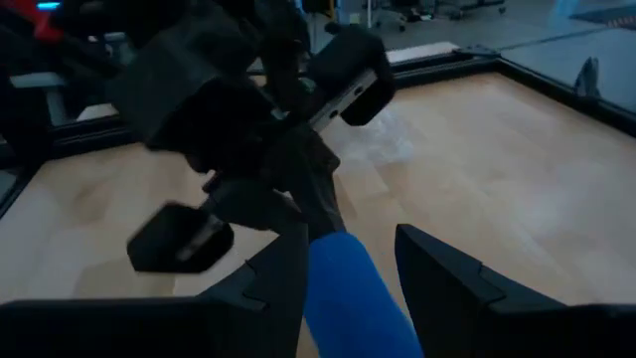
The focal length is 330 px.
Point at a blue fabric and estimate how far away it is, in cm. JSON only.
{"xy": [361, 327], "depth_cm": 13.2}
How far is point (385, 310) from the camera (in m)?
0.136
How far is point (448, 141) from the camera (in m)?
0.400
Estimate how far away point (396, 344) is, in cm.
12.8
